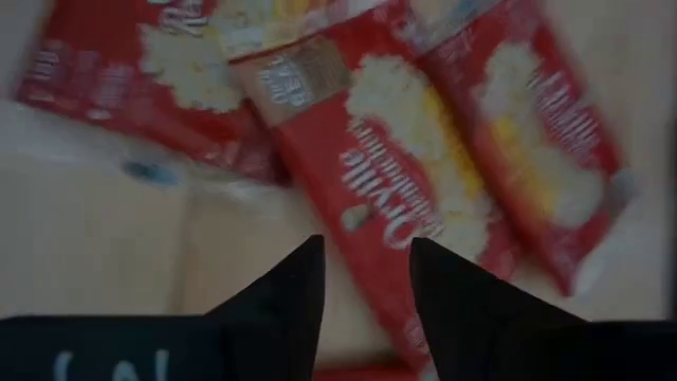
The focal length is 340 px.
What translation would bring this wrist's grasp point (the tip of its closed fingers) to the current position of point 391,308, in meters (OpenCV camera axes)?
(0.013, 0.032, 0.044)

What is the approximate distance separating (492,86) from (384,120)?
2.61 inches

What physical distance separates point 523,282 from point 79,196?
22.7cm

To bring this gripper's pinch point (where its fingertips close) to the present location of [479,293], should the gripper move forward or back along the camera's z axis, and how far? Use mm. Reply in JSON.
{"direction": "back", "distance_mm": 42}

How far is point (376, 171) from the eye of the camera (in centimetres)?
15.3

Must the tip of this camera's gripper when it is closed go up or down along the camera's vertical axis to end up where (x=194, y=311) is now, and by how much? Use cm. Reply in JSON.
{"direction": "down", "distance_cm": 3.1}

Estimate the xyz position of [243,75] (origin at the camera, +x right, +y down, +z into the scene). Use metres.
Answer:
(-0.038, -0.046, 0.133)

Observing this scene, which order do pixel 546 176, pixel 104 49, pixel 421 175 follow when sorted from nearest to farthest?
pixel 104 49, pixel 421 175, pixel 546 176

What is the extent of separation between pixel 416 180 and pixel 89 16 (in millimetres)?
145

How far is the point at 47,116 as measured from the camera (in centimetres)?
12.8

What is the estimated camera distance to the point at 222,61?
0.456 ft

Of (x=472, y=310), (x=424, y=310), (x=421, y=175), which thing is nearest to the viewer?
(x=472, y=310)

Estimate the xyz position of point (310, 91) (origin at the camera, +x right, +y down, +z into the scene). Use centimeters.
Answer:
(-1.3, -4.2, 14.3)

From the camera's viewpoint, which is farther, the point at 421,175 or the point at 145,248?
the point at 421,175

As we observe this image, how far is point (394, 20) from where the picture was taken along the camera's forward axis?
0.17 metres

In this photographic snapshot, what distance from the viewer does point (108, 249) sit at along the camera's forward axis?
13.4 cm

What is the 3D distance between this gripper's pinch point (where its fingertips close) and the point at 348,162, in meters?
0.05

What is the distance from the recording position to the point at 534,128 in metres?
0.19

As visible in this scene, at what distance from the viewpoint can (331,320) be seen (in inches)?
6.46

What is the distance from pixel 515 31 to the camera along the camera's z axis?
18.4 cm

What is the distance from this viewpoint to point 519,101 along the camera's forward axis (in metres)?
0.18

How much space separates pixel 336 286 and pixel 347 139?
0.231 ft

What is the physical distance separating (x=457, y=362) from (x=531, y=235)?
0.14 m

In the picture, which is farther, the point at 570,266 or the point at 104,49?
the point at 570,266

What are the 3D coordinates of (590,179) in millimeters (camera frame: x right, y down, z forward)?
(153, -9, 208)

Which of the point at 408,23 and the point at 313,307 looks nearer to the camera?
the point at 313,307

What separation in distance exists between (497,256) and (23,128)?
0.22 metres
